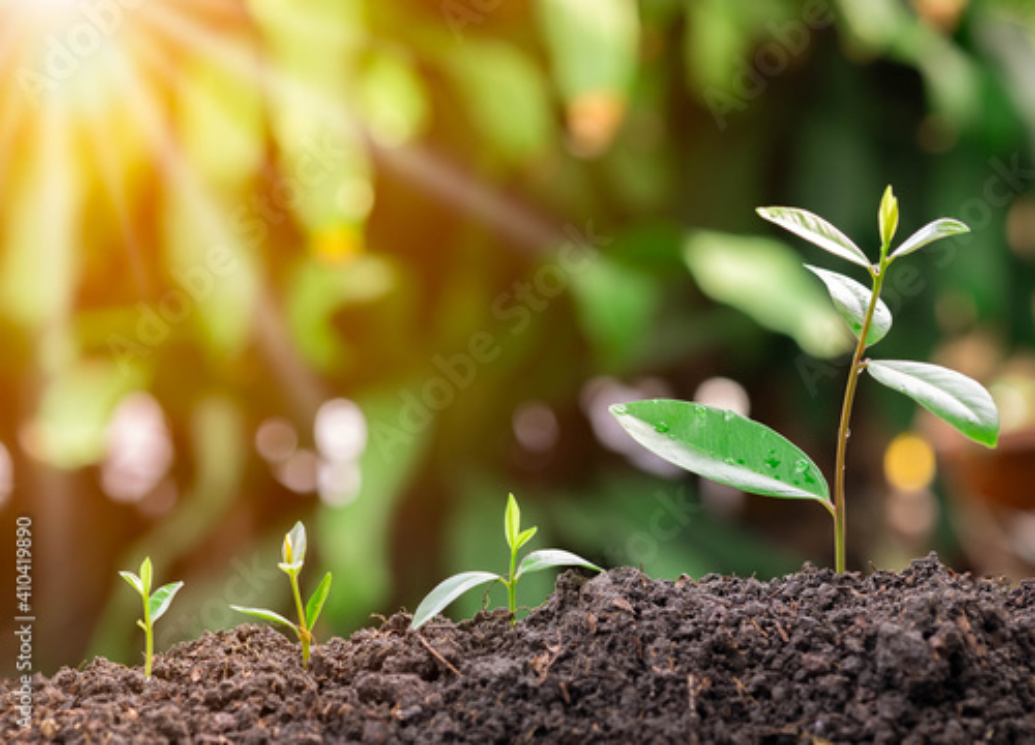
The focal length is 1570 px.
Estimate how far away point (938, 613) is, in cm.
50.6
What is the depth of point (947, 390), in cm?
52.0
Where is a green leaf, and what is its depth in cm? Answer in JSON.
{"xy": [723, 448], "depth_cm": 55.2}
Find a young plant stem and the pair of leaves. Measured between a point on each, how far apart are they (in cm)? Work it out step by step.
Young plant stem: at (847, 419), depth: about 52.8 cm
Pair of leaves: at (487, 578), depth: about 54.5 cm
Difference across the image: about 13.3 cm
Depth difference = 54.5 - 52.8 = 1.7 cm
Total distance = sqrt(difference across the image^2 + depth difference^2) = sqrt(13.3^2 + 1.7^2) = 13.4 cm
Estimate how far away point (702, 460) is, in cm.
54.6
